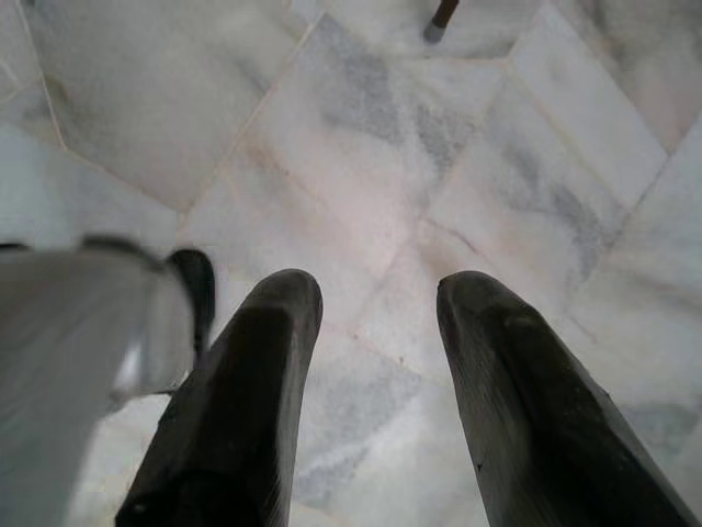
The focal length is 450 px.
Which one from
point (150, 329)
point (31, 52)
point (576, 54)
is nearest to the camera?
point (150, 329)

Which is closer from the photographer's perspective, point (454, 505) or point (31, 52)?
point (31, 52)

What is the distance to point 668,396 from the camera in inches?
30.36

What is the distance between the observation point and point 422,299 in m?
0.66

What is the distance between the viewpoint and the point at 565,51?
26.24 inches

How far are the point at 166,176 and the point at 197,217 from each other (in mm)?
68

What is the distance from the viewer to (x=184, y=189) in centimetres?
59.1

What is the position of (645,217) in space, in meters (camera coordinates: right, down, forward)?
(0.481, -0.068, 0.715)

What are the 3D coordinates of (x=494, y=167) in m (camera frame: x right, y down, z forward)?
(0.216, -0.138, 0.662)

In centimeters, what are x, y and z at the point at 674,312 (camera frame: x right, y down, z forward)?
(55.1, 8.9, 74.7)

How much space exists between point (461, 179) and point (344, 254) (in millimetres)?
206

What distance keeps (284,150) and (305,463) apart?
1.480 feet

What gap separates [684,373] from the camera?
770 mm

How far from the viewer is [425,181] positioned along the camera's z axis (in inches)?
25.49

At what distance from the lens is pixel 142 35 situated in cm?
57.1

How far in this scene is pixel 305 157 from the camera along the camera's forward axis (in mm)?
616

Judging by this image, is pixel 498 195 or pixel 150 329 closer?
pixel 150 329

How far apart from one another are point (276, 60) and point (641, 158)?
58.5 cm

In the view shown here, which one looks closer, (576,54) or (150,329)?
(150,329)

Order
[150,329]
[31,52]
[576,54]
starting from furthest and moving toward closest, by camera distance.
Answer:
1. [576,54]
2. [31,52]
3. [150,329]

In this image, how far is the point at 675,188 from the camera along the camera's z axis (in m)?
0.72

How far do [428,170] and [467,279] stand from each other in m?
0.57

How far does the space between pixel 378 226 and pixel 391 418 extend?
28.9cm
